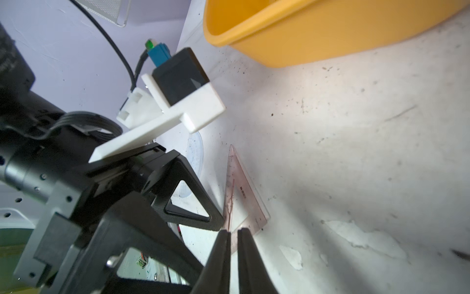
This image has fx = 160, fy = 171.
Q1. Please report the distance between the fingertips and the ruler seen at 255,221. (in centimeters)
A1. 5.6

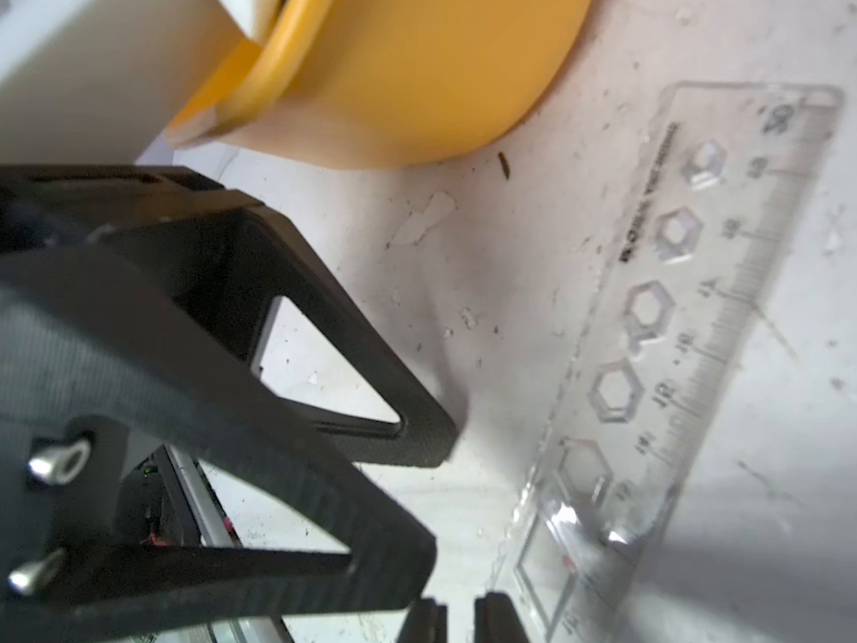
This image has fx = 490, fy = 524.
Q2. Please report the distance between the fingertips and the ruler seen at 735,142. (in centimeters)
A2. 9.8

